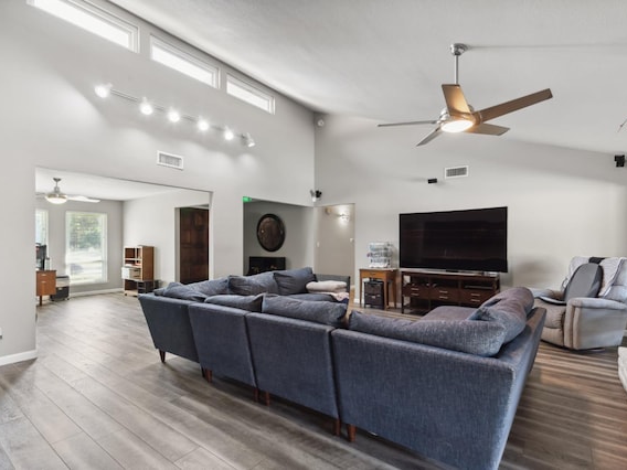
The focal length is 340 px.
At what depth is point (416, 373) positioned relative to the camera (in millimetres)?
1727

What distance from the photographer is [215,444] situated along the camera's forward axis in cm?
209

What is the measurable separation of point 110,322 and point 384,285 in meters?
4.51

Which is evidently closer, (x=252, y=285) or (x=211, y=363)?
(x=211, y=363)

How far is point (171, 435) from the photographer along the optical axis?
219 centimetres

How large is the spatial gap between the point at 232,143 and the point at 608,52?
5.19m

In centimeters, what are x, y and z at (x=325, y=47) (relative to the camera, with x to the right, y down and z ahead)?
(12, -189, 339)

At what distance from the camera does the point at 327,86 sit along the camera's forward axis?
15.8 ft

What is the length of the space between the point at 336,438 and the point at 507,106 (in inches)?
112

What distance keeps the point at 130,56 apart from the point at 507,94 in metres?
4.77

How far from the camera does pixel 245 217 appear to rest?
360 inches

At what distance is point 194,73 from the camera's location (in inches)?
221

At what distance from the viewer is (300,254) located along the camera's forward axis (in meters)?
7.99

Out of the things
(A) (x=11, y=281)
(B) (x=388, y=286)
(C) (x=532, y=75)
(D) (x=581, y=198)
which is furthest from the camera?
(B) (x=388, y=286)

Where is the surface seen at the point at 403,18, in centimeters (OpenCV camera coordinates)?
(66, -157, 242)

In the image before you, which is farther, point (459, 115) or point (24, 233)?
point (24, 233)

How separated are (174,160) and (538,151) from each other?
5.57 metres

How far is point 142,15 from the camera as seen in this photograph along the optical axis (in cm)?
473

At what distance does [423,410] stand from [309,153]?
21.4ft

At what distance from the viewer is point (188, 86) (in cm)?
537

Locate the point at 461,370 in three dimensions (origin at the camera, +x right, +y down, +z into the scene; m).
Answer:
(0.71, 0.65, 1.59)

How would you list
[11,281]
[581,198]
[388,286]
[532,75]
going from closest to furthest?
[532,75] → [11,281] → [581,198] → [388,286]

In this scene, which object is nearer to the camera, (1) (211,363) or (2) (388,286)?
(1) (211,363)
